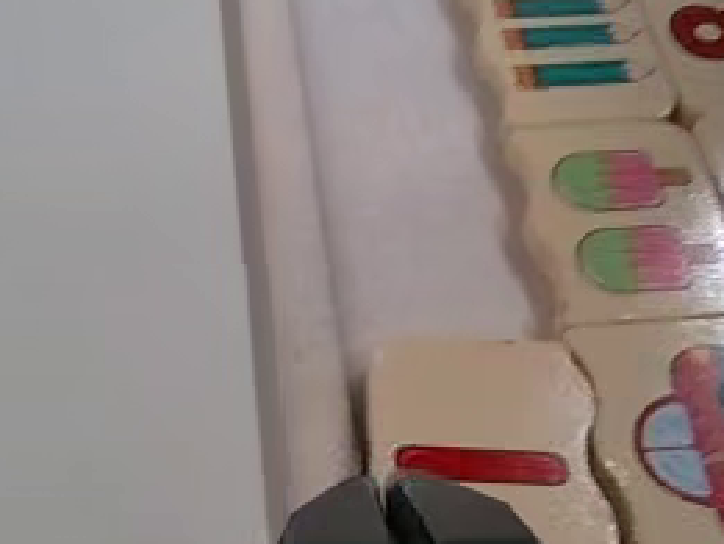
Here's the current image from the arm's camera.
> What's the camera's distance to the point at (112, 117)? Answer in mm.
The point at (112, 117) sits about 167 millimeters away.
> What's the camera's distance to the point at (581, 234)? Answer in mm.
The point at (581, 234) sits about 155 millimeters away.
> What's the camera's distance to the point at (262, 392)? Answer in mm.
The point at (262, 392) sits about 140 millimeters away.
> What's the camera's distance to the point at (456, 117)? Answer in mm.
The point at (456, 117) sits about 170 millimeters away.
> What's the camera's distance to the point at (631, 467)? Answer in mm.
The point at (631, 467) sits about 133 millimeters away.
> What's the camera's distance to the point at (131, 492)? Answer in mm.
The point at (131, 492) sits about 130 millimeters away.
